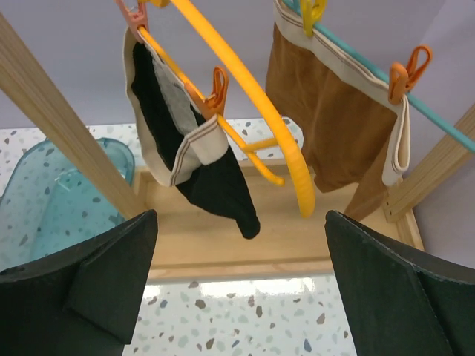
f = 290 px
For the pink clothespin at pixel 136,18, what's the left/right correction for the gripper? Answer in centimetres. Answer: 10.8 centimetres to the left
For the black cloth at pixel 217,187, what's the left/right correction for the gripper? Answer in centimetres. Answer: 2.8 centimetres to the left
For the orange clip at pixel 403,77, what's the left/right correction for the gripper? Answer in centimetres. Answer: 13.1 centimetres to the right
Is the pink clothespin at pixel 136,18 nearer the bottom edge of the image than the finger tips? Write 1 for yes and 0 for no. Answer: 0
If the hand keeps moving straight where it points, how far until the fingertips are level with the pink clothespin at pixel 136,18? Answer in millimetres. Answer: 233 millimetres
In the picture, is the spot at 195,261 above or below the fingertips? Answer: below
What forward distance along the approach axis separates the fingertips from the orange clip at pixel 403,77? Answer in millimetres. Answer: 134 millimetres
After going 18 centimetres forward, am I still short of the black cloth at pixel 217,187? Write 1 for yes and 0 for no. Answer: 0
